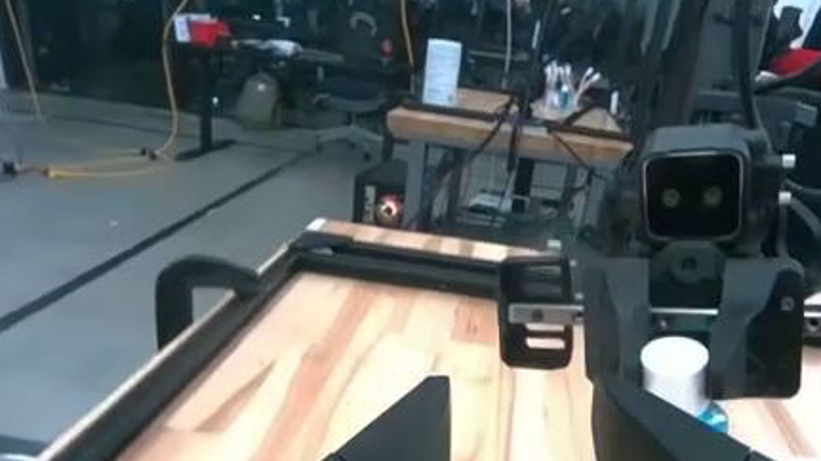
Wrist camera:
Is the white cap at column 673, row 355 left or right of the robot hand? right
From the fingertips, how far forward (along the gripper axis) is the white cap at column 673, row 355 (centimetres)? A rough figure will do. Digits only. 10
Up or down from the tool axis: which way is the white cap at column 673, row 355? down
